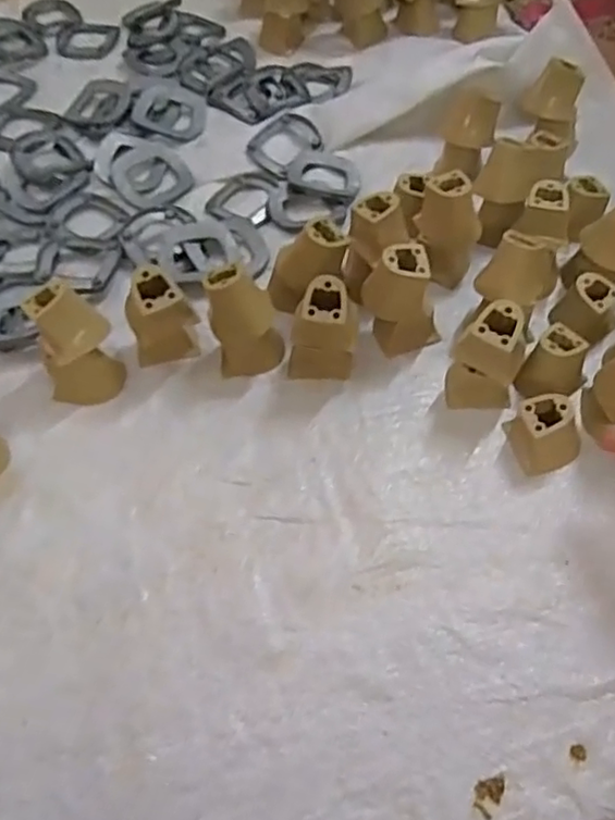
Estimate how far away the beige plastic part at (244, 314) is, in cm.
46.0
